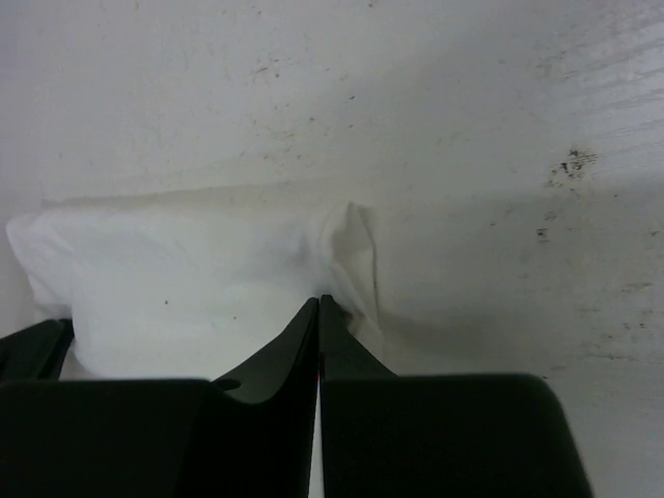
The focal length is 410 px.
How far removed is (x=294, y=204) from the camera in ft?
0.519

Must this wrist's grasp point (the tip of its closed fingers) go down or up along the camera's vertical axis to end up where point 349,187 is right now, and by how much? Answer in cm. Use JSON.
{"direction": "up", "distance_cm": 4.2}

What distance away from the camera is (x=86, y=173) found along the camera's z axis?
275mm

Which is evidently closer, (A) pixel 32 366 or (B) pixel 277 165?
(B) pixel 277 165

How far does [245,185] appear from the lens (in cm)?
17.5

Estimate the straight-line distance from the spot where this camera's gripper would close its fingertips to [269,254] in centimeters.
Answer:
3.5

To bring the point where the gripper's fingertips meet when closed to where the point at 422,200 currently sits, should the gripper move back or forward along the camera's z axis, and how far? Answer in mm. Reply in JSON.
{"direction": "back", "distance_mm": 24}

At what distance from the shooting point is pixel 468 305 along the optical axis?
0.399 feet

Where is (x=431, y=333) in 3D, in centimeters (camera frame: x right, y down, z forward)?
(3.1, 2.6, 13.1)

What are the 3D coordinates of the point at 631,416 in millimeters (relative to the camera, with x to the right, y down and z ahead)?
(74, 41, 100)

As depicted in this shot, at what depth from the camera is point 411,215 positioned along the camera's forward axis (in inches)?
5.07

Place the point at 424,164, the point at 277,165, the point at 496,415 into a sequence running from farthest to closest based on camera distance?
1. the point at 277,165
2. the point at 424,164
3. the point at 496,415

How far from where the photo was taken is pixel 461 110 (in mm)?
114

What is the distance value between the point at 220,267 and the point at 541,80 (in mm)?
146

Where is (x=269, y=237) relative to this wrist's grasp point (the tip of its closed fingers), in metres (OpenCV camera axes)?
(-0.021, -0.026, 0.017)

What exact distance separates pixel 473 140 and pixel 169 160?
156 mm

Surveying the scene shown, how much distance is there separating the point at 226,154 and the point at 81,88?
15.3cm

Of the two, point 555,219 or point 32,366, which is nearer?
point 555,219

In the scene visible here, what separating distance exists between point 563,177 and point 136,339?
0.804 feet

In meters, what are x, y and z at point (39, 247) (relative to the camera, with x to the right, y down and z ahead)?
(-0.218, -0.004, 0.299)

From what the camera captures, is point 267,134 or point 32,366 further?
point 32,366

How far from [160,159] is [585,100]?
0.192 meters

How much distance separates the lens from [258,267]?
0.175m

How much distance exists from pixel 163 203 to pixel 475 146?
0.528ft

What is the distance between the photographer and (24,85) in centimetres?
32.1

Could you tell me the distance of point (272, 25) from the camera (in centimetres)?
15.2

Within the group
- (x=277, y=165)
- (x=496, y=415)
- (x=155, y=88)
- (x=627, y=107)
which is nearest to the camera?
(x=496, y=415)
